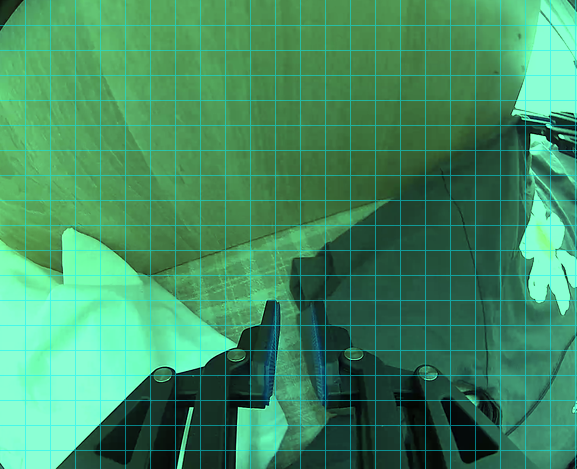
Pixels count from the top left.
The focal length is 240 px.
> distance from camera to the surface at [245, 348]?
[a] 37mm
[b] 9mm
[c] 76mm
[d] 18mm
c
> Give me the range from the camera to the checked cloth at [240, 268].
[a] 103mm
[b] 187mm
b
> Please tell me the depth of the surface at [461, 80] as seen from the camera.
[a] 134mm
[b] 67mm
a
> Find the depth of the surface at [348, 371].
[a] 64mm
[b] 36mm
a
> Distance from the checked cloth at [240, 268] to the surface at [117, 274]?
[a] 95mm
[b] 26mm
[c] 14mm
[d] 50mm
a
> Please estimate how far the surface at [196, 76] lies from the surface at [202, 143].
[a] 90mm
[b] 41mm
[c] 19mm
b
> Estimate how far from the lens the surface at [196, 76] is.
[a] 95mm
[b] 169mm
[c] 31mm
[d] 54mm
a
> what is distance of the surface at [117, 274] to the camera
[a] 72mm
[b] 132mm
b
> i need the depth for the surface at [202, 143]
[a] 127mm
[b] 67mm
a
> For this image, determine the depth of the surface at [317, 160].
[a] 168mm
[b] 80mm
a
